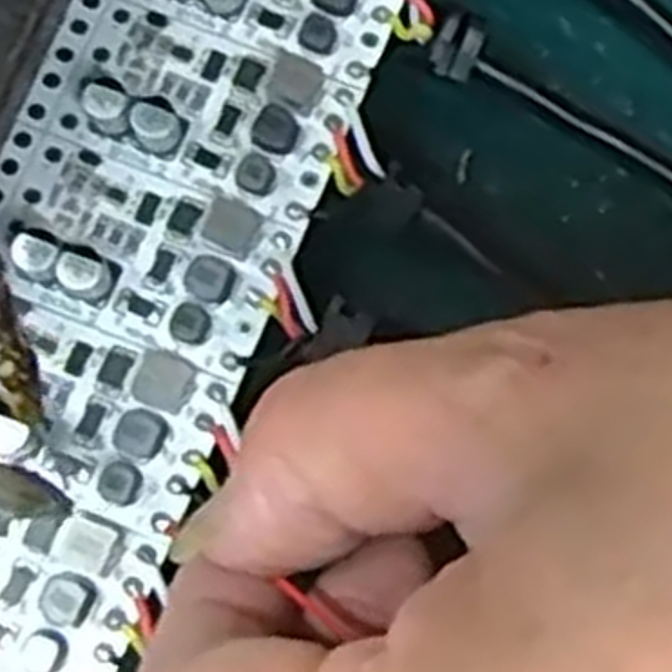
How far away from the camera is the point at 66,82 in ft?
0.649

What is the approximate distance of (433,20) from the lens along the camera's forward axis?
198mm

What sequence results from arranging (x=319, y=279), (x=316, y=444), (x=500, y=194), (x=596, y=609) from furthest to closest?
(x=500, y=194)
(x=319, y=279)
(x=316, y=444)
(x=596, y=609)

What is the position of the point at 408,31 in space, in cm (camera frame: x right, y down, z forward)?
(1.1, -4.6, 19.9)

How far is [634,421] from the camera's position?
0.126 meters

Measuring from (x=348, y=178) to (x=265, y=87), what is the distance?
0.71 inches

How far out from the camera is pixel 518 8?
0.218m

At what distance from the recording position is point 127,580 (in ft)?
0.604

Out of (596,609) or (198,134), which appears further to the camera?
(198,134)

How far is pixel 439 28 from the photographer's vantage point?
196 millimetres

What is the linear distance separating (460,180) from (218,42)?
4.4 cm

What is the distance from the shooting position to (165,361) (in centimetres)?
19.0

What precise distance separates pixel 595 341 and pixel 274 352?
6.4 cm

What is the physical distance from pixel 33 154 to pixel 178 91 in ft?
0.075

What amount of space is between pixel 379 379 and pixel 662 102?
91mm

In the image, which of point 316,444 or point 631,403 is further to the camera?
point 316,444

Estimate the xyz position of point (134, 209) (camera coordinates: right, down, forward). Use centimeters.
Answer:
(-2.9, -1.8, 19.5)

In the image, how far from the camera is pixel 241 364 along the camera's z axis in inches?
7.49

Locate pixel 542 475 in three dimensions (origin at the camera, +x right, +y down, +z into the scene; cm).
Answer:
(2.0, 1.3, 12.8)

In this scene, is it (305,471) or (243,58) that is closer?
(305,471)

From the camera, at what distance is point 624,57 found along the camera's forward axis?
21.7 cm

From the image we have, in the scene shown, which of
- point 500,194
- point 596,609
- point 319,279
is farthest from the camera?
point 500,194
